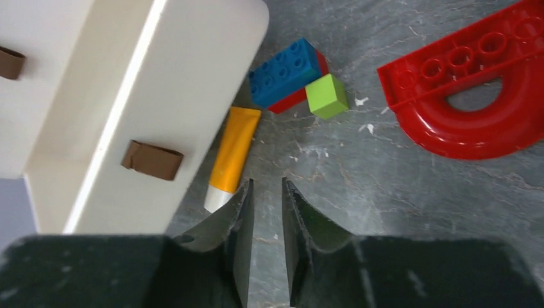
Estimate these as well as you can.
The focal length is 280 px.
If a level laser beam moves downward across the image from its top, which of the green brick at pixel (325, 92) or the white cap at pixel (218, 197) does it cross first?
the green brick
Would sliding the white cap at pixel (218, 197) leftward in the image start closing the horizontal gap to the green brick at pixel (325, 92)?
no
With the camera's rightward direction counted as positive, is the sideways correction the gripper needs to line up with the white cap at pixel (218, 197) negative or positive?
negative
